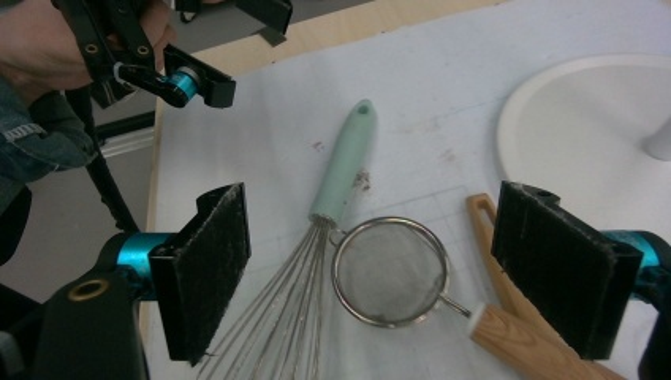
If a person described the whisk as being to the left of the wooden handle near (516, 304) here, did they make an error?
no
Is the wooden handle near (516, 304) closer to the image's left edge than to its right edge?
no
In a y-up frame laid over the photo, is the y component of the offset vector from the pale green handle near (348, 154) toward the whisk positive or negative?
negative
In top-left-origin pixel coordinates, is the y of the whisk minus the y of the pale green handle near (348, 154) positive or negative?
positive
